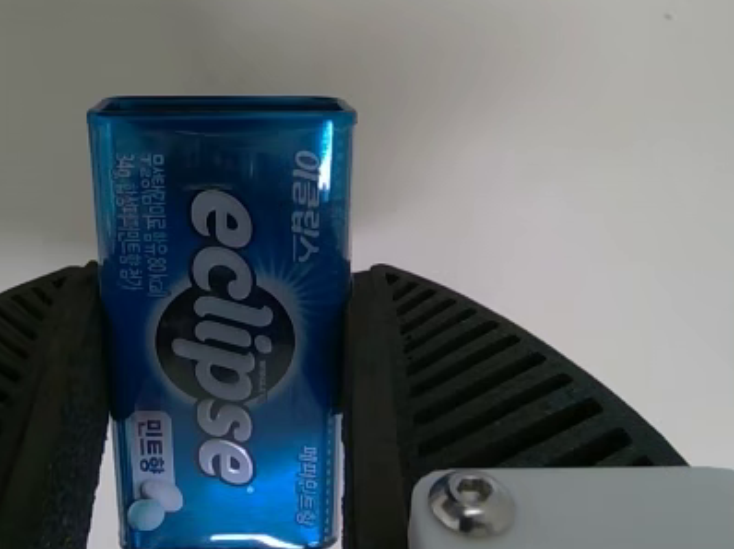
The surface at [471, 150] has a depth from the camera of 18 cm.
The surface at [177, 113] has a depth from the camera of 10 cm.
The surface at [533, 489] has a depth from the camera of 7 cm.
The surface at [152, 56] has a depth from the camera of 16 cm.
The surface at [404, 328] has a depth from the camera of 10 cm.
The surface at [491, 229] has a depth from the camera of 18 cm.
Measured from the camera, the surface at [233, 350] is 11 cm away.
As the crow flies, the surface at [152, 56] to the surface at [177, 113] is 7 cm.
